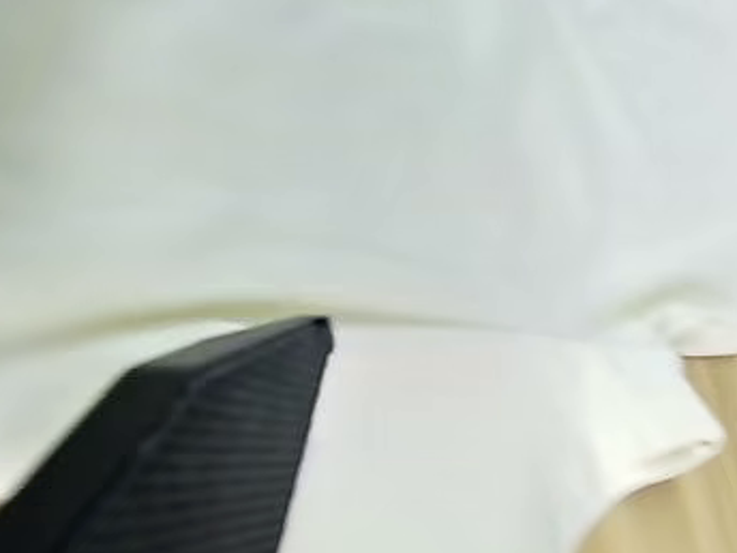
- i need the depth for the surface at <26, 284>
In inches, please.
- Approx. 6.0 inches.
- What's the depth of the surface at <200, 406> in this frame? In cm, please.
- Approx. 7.0 centimetres.
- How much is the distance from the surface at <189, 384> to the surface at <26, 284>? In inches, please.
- Approx. 3.8 inches.
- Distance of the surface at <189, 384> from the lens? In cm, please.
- Approx. 7.0 centimetres.
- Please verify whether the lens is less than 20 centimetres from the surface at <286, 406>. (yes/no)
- Yes.
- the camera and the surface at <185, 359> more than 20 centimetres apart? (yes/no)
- No.
